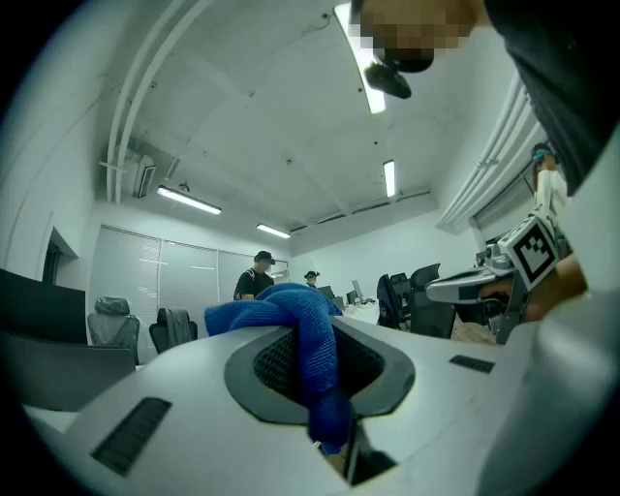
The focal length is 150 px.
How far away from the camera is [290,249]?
5.516 metres

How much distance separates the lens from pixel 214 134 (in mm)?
1705

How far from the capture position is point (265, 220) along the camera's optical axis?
457.7 cm

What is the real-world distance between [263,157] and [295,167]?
26.49 inches

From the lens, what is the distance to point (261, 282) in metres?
1.745

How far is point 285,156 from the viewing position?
2.480 metres

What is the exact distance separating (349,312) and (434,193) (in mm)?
4280

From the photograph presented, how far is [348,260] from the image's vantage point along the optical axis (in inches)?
173.94

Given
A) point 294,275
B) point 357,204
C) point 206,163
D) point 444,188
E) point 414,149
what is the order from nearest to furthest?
1. point 206,163
2. point 414,149
3. point 444,188
4. point 357,204
5. point 294,275

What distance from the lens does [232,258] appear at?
3265 millimetres

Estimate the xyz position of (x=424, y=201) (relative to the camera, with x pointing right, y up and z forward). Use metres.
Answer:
(3.440, 1.339, 3.756)

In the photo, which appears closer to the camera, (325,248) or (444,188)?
(444,188)

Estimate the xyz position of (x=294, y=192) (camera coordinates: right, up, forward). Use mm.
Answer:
(-445, 1347, 3555)

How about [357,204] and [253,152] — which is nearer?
[253,152]

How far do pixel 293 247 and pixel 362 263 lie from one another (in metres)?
2.596

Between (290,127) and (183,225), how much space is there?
8.871 ft

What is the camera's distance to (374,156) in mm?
2647
